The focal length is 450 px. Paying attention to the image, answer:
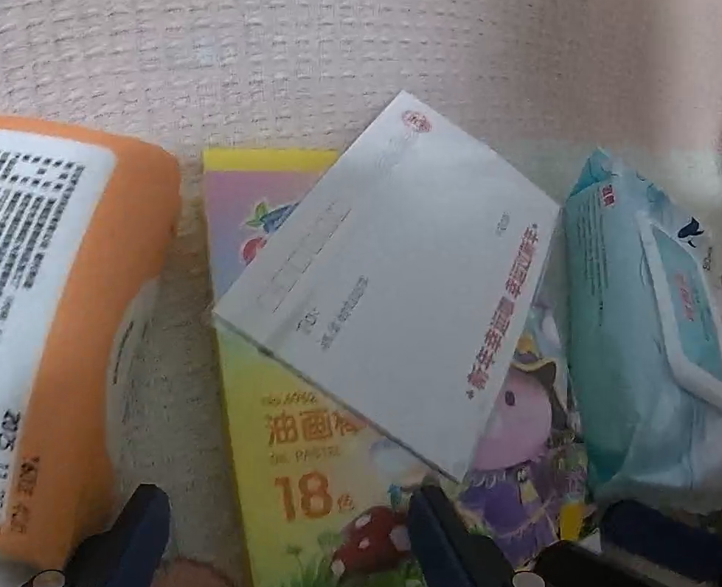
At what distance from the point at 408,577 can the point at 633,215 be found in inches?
7.43

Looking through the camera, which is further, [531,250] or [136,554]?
[531,250]

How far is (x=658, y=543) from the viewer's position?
0.129 metres

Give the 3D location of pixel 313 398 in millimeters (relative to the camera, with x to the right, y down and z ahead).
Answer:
(-12, 26, 111)

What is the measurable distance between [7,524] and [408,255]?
0.419ft

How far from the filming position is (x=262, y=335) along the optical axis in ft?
0.370

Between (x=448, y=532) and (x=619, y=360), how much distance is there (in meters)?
0.110

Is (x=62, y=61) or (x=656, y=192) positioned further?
(x=656, y=192)

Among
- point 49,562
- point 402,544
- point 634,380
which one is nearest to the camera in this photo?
point 49,562

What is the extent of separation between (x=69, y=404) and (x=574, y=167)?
0.236 meters

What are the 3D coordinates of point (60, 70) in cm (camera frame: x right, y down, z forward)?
(-10.3, -8.8, 12.5)

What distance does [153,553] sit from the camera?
7.9 centimetres

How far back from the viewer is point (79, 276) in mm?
87

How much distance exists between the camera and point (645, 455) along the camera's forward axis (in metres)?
0.139

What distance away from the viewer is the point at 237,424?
0.103m

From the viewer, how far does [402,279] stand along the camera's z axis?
13.4 centimetres

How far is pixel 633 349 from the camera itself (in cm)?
15.8

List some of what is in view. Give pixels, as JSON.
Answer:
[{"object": "crayon box", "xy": [342, 475]}]
